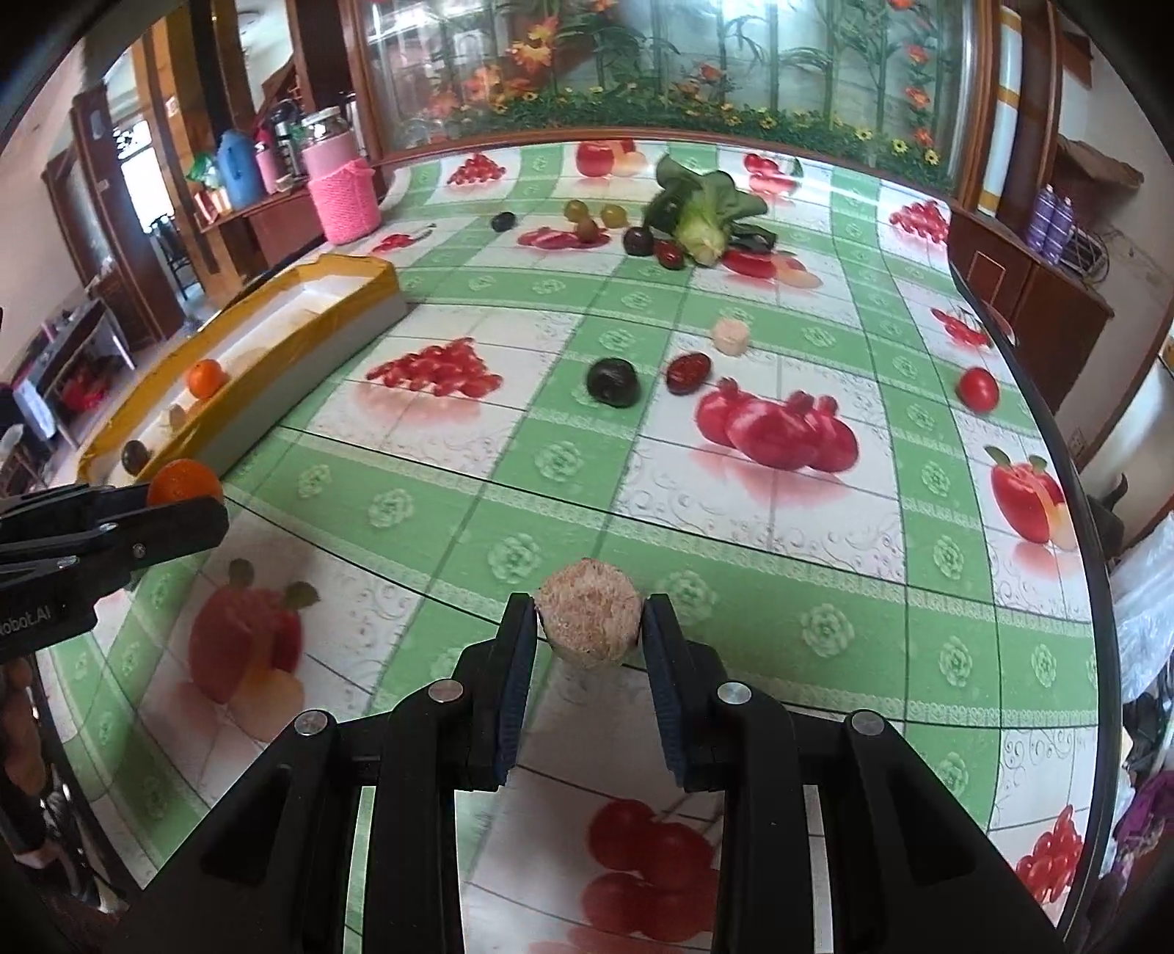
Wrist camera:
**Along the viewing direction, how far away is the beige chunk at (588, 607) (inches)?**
Around 4.5 in

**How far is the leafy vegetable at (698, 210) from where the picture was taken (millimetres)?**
Around 307 mm

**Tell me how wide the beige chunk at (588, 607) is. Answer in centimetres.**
Around 2.7 cm

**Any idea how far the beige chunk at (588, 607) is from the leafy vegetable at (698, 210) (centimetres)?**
Around 33.5 cm

